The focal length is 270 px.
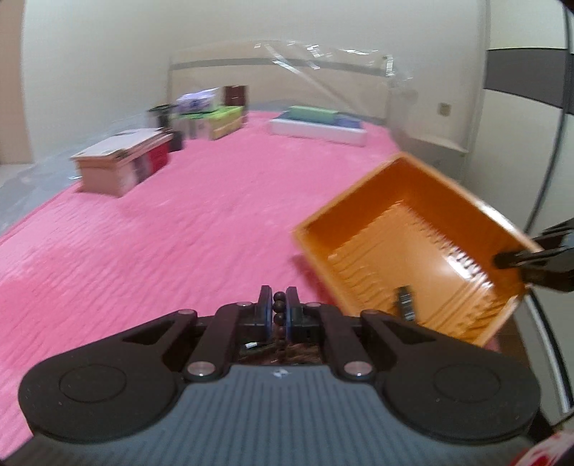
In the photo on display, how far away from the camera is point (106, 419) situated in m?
0.035

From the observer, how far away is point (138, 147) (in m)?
0.534

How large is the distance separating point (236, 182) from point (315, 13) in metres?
1.513

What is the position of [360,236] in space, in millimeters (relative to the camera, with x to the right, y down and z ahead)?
(116, 13, 378)

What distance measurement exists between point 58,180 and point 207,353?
0.864 m

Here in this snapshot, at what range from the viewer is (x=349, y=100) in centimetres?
151.5

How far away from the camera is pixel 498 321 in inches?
7.63

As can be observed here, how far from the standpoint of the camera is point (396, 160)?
34.7 centimetres

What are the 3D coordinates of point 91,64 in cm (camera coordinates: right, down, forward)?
(-98.7, -85.2, 93.3)

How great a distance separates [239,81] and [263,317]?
183.5 cm

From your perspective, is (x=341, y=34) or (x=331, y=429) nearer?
(x=331, y=429)

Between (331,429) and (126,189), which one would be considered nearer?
(331,429)

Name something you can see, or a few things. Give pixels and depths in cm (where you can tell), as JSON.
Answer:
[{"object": "black-strap watch", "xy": [405, 303], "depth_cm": 26.1}, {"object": "orange tray", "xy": [376, 201], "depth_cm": 36.8}, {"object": "dark beaded bracelet", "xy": [278, 307]}]

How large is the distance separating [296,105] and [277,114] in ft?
1.295

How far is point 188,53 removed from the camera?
1.564 meters

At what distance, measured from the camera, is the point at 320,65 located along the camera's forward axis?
145.2cm

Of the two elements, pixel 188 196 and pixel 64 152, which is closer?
pixel 188 196

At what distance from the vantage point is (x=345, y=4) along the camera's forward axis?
48.54 inches
